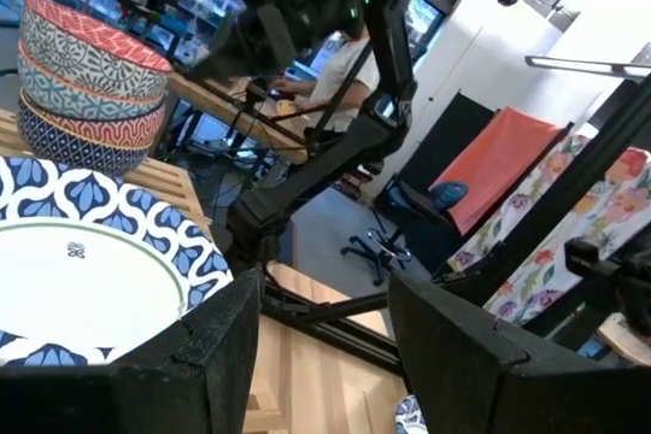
Input: I want to point straight at the near-edge bowl at [125, 133]. In my camera view, up or down?
Output: Up.
Input: Aligning with the small bowl at [94, 56]. Lateral correction? Vertical correction?
Output: 0.168 meters left / 0.074 meters up.
Input: how far is the hand from the wide blue-and-white bowl at [42, 245] at the finger tips
Output: 0.226 meters.
Input: I need to center on the near-edge bowl at [125, 133]. Shift left or right?
Output: Left.
